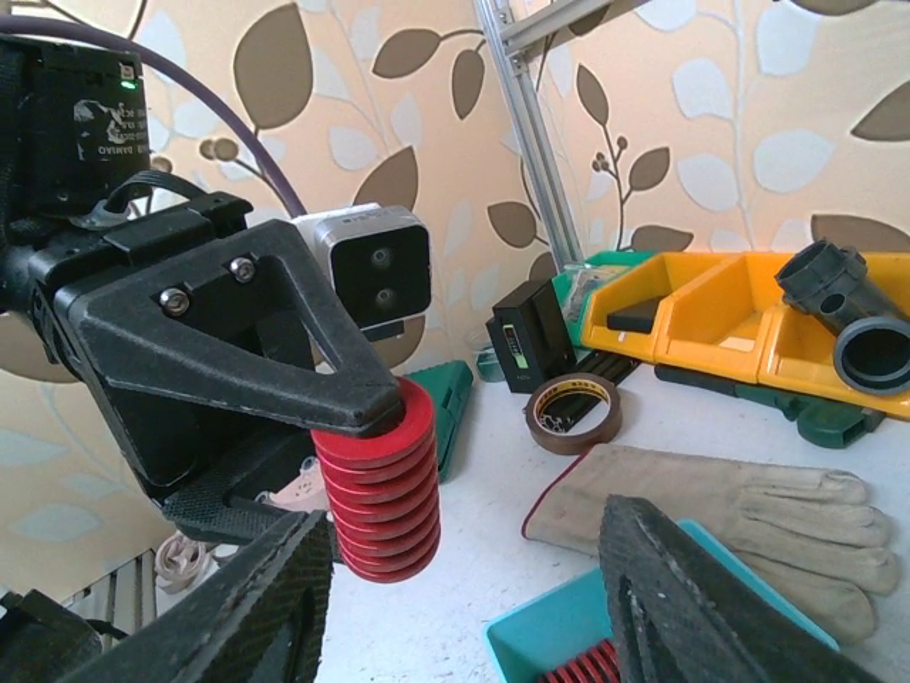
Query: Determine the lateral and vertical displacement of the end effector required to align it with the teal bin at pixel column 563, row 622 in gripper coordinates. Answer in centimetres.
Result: Right by 6.4 centimetres; down by 22.6 centimetres.
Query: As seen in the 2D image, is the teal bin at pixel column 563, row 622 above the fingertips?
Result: No.
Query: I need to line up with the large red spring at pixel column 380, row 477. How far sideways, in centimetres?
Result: Left by 1.7 centimetres.
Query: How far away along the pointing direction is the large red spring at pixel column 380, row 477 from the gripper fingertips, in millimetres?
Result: About 26 millimetres.
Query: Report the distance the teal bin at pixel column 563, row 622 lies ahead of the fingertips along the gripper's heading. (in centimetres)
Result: About 14.7 centimetres.
